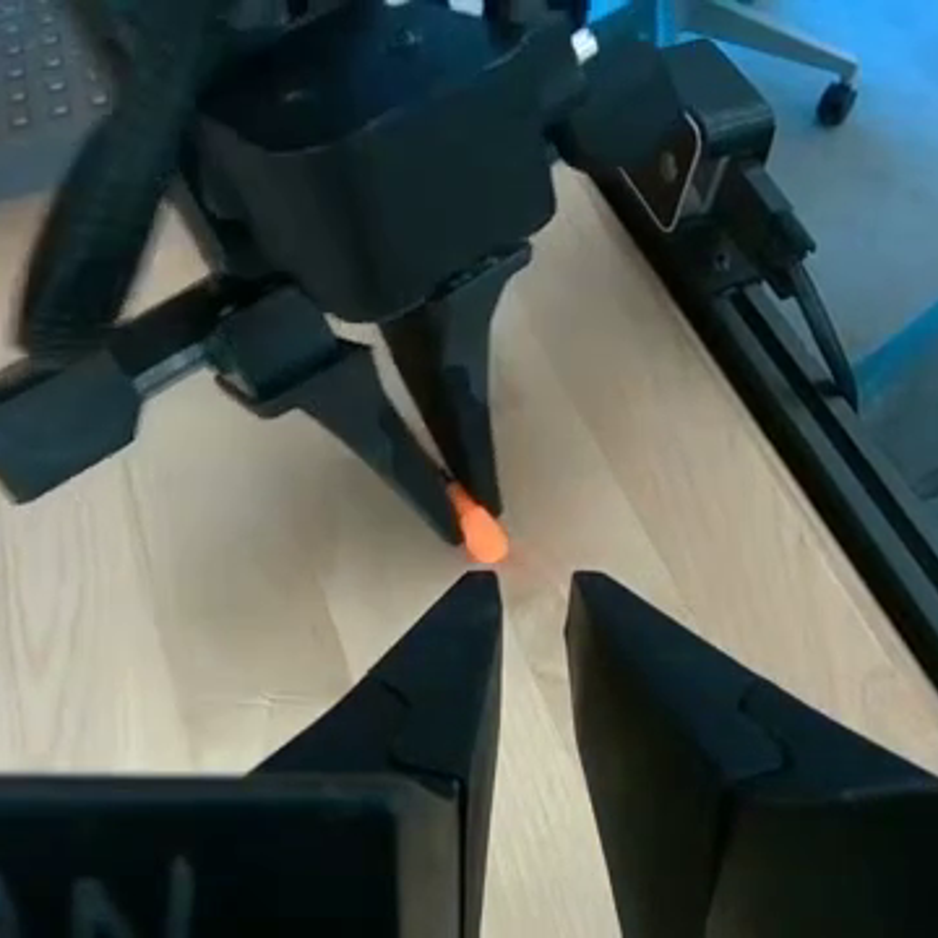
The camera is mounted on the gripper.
[request] Is the black frame rail at (837, 496) right of the gripper or left of it? Reply in plain English.
[reply] Right for the black frame rail at (837, 496).
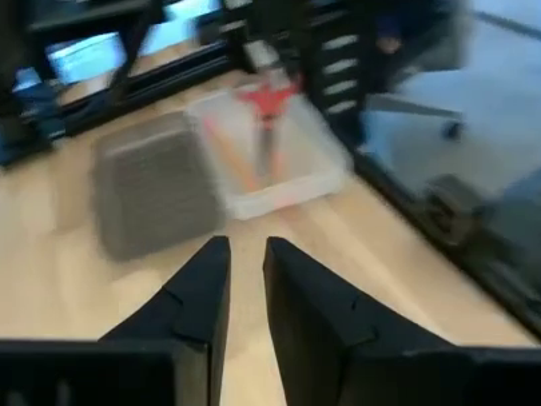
[request] Is the lid right of the gripper or left of it? Reply in plain English.
[reply] Left for the lid.
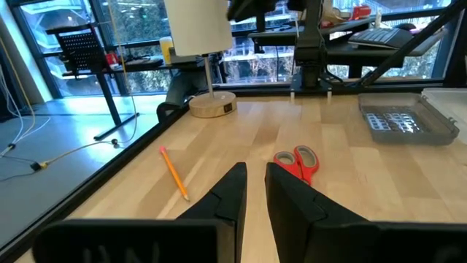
[request] Is the scissors at (298, 162) right of the gripper or left of it? Reply in plain English.
[reply] Right for the scissors at (298, 162).
